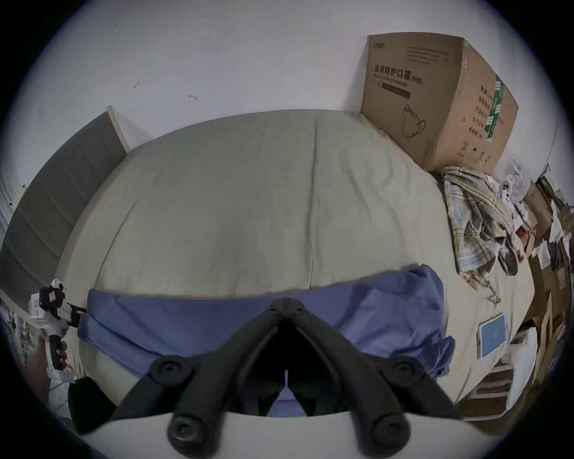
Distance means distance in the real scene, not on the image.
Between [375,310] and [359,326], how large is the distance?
3.2cm

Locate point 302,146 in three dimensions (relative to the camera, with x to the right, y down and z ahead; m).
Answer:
(0.048, -0.254, 0.476)

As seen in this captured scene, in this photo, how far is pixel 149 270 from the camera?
0.246 meters

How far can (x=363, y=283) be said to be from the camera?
22.3cm

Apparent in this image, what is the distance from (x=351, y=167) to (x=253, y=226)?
0.296 metres

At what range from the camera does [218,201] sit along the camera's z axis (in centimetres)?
34.1

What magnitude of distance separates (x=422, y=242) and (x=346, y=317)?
0.221 m

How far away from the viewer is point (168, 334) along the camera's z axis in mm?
182

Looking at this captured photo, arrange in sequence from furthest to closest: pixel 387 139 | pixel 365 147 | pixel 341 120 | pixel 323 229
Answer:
pixel 341 120 > pixel 387 139 > pixel 365 147 > pixel 323 229

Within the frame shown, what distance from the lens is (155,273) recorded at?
0.795ft

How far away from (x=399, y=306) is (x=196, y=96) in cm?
114.3

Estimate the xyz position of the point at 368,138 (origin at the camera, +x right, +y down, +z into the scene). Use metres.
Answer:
(0.308, -0.344, 0.532)

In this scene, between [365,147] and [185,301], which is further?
[365,147]

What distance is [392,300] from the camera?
19.7 centimetres

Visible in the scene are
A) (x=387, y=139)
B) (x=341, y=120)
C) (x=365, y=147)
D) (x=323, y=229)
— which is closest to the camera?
(x=323, y=229)

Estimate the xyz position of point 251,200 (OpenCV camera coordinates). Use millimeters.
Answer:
(-72, -61, 339)

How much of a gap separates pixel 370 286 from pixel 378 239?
9.6 centimetres

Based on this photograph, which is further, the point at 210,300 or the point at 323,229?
the point at 323,229

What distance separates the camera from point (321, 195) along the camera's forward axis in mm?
340

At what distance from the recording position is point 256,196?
34.4 cm

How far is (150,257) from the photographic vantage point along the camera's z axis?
262mm

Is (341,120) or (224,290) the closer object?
(224,290)

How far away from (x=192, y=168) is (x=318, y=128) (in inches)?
18.58
